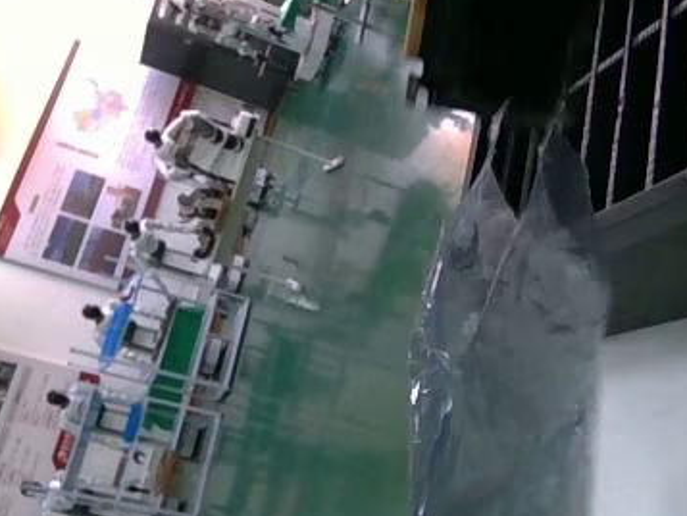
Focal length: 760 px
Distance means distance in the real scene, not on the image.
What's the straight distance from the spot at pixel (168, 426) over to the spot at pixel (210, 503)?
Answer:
0.86 metres.
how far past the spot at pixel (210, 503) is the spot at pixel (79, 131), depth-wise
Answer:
1.65 metres.
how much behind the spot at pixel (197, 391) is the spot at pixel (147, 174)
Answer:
1.10 metres.
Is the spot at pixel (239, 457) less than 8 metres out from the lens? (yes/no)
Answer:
Yes.
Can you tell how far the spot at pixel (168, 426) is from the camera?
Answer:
6.26 metres.
